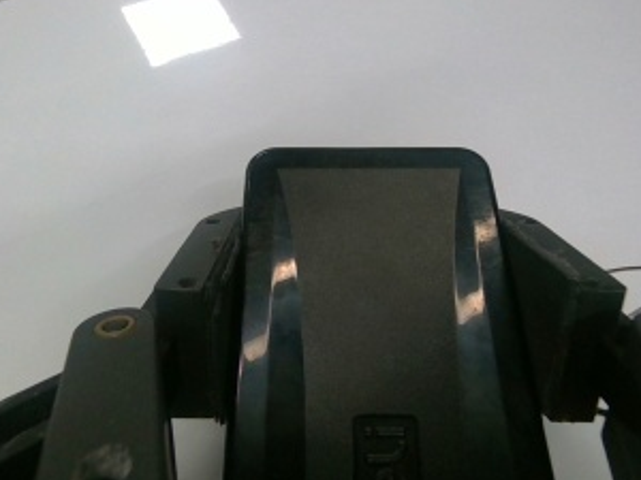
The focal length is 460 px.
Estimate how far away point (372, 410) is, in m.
0.074
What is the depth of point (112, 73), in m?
0.168
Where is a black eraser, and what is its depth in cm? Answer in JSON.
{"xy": [377, 333], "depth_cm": 8.0}
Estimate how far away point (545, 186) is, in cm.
14.9
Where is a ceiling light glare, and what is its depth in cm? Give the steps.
Location: (180, 20)
Opposite edges: (137, 38), (224, 9)
Size in the image = sqrt((224 - 137)**2 + (38 - 9)**2) = 92 px
Real size ~ 3.6 cm
Distance = focal length * real size / size in the image = 460 * 3.6 / 92 = 18.0 cm
